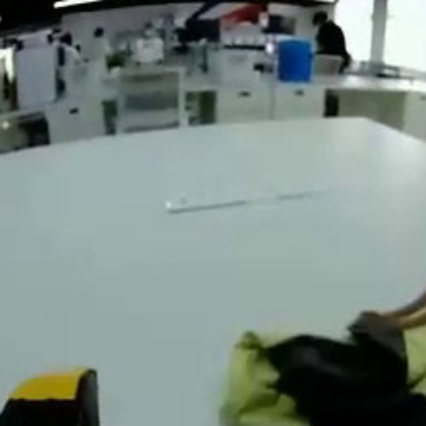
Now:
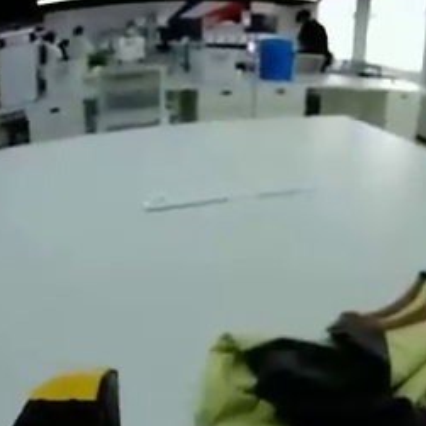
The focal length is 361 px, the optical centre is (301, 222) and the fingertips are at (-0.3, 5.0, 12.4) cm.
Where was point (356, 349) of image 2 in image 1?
[376, 347]
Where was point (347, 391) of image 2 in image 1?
[365, 387]
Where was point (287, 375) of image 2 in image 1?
[309, 371]
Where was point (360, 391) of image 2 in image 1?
[378, 387]
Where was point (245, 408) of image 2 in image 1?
[267, 402]
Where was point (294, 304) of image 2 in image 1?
[314, 303]
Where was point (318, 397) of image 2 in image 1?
[337, 393]
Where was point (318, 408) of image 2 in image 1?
[337, 403]
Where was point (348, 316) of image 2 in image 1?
[368, 315]
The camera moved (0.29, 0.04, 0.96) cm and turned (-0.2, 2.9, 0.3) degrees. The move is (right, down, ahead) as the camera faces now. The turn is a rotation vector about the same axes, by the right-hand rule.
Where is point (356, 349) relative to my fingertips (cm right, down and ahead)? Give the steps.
Match in image 1: (376, 347)
Lens distortion: small
Corrected for the turn = (376, 347) rotated by (0.2, -2.9, -0.3) degrees = (358, 344)
Disparity in y = 344 − 349 = -5 px, too small to triangulate
Depth by eye ≈ 24.6 cm
Right of the camera ≈ 3.9 cm
Down from the camera ≈ 9.1 cm
From the fingertips = (right, down, depth) − fingertips = (3.9, 9.1, 24.6) − (-0.3, 5.0, 12.4) = (4.2, 4.1, 12.2) cm
Between the fingers? no
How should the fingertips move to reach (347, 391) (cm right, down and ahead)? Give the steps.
Match in image 1: (365, 387)
Lens distortion: too large to triangulate
Depth by eye ≈ 21.8 cm
Right of the camera ≈ 3.0 cm
Down from the camera ≈ 11.1 cm
From the fingertips = (right, down, depth) − fingertips = (3.0, 11.1, 21.8) − (-0.3, 5.0, 12.4) = (3.3, 6.1, 9.4) cm
Between the fingers? no
